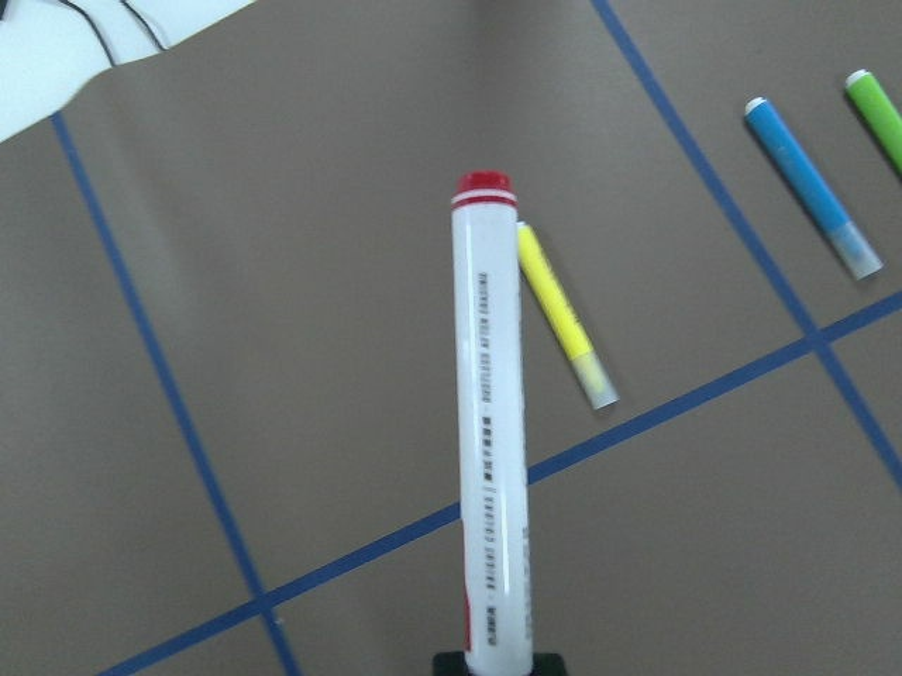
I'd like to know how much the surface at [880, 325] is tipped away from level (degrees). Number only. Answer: 0
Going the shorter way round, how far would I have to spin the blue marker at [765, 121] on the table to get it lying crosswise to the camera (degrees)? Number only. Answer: 61
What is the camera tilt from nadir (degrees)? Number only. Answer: 11
